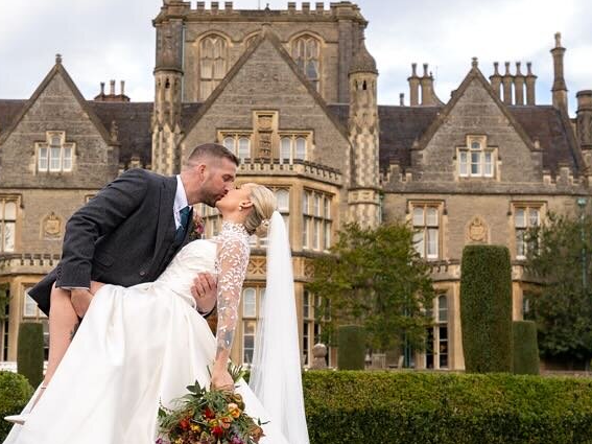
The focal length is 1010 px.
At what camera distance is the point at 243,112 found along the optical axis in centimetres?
3395

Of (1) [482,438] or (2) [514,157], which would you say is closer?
(1) [482,438]

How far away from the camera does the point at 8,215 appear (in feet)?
113

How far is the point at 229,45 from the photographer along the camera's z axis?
4161 centimetres

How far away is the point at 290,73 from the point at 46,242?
33.3 ft

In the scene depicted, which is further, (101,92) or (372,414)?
(101,92)

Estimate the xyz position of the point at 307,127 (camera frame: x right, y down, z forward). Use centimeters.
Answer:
(35, -314, 3414)

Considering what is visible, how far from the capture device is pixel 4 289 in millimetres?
32611

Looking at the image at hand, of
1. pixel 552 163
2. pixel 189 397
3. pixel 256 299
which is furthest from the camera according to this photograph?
pixel 552 163

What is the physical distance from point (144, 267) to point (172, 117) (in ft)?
94.1

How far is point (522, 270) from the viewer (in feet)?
111

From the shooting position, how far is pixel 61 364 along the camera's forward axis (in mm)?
5299

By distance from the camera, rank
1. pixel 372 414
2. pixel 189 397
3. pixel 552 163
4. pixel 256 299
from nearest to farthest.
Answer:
pixel 189 397 → pixel 372 414 → pixel 256 299 → pixel 552 163

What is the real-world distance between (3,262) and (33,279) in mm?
1362

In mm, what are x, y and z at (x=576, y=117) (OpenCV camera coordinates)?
(10248, -3813, 38600)

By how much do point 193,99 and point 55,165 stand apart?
24.6 feet

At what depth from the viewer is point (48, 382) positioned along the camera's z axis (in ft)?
17.2

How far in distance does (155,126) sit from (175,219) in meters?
28.7

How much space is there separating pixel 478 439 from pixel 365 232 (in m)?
19.4

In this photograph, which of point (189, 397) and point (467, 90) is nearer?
point (189, 397)

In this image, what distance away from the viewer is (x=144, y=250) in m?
5.73

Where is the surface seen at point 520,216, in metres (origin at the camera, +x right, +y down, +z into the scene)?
(7.75, -0.16, 36.16)

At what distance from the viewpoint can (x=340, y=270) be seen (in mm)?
31019
